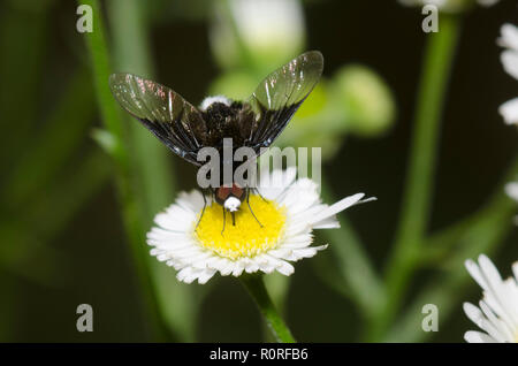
At what distance from the camera does the fleabane flower at (246, 235) appear?
Answer: 10.4 centimetres
For point (266, 183) and point (327, 235), whose distance to the camera is larger?
Answer: point (327, 235)
If you measured from the camera, would point (511, 290) or point (18, 42) be closer?
Answer: point (511, 290)
How far is the yellow flower center at (242, 229) from me, looking through this camera?
Answer: 10.4 centimetres
what is distance between point (327, 235) and the yellow flower center at (242, 229)
Answer: 4.0 centimetres
